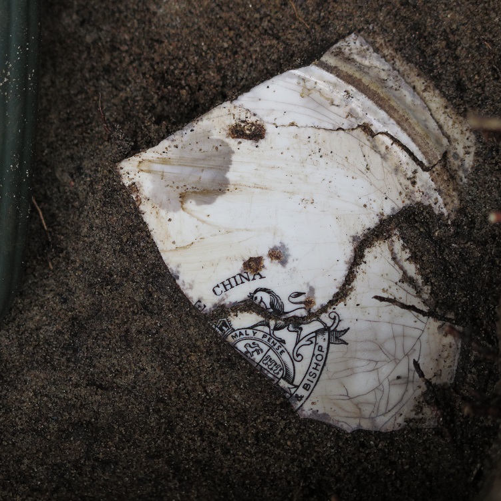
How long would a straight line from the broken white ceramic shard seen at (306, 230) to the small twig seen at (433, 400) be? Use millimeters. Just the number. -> 49
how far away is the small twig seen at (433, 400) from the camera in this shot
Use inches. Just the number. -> 7.3
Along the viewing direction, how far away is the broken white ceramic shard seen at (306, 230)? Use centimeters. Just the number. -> 18.6
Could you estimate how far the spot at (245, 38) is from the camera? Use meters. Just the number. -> 0.188
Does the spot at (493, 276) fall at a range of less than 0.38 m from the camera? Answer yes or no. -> Yes.
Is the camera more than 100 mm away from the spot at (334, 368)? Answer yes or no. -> Yes.
